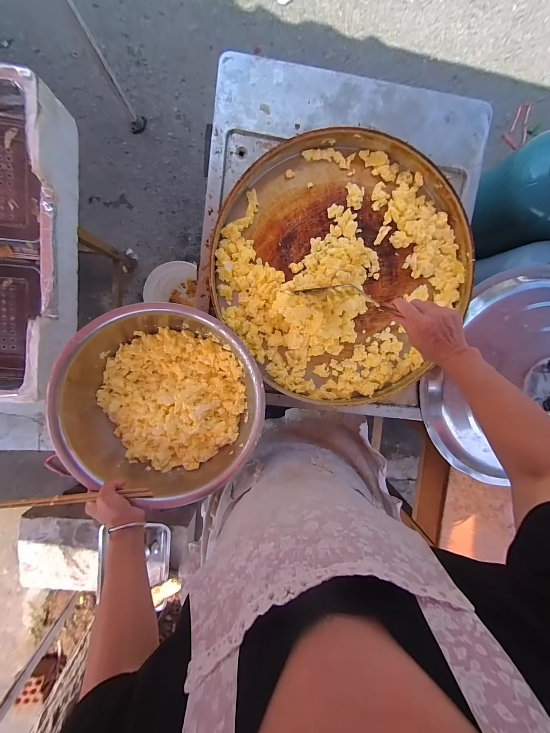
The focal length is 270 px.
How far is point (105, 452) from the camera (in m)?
0.500
